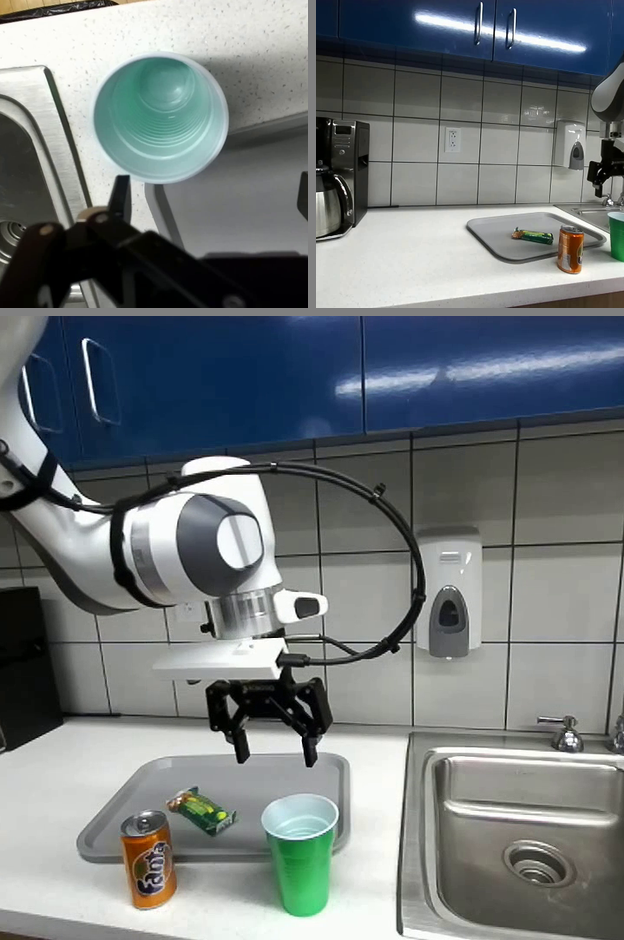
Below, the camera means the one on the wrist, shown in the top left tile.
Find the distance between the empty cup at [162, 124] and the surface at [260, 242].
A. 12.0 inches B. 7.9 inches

B. 7.9 inches

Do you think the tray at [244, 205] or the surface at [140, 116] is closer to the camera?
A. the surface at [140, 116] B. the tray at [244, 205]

A. the surface at [140, 116]

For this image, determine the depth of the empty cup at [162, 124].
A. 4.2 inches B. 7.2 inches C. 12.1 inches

C. 12.1 inches

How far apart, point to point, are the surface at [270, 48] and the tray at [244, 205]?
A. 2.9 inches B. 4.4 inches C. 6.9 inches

C. 6.9 inches

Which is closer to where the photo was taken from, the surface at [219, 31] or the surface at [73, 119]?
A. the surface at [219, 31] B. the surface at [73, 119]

A. the surface at [219, 31]

